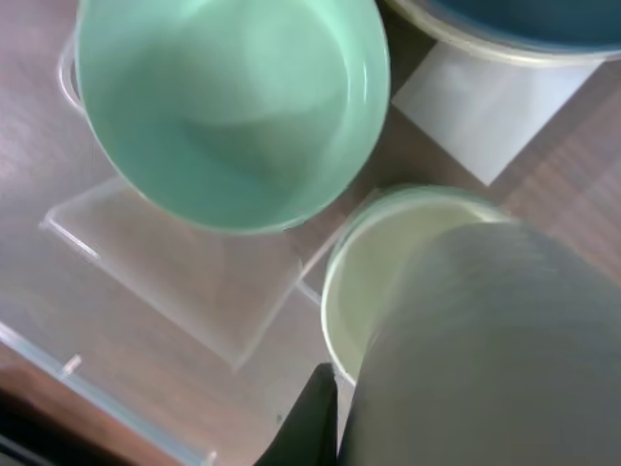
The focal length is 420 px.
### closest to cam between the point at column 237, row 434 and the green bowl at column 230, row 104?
green bowl at column 230, row 104

